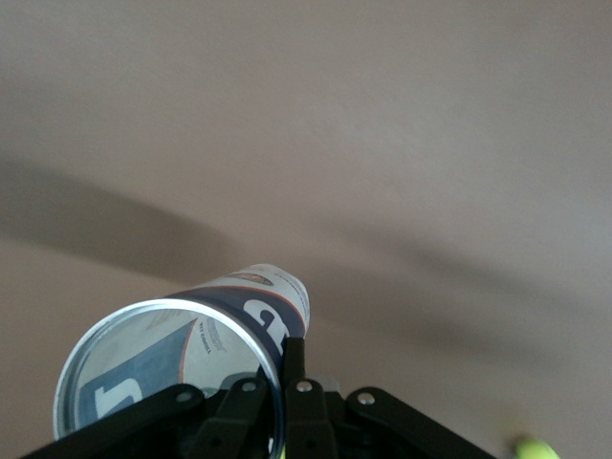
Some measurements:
Question: what depth is the tennis can at (240,311) at
Answer: 148 mm

Question: Guess how far the spot at (361,324) is from the lens.
Answer: 508 mm

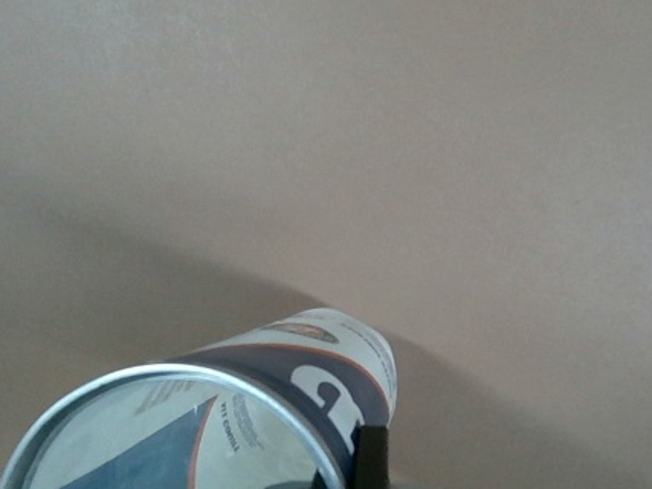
Question: what depth is the spot at (516,417) at
Answer: 346 mm

Question: Guess how far the tennis can at (193,459) is from the lens.
Answer: 198 mm

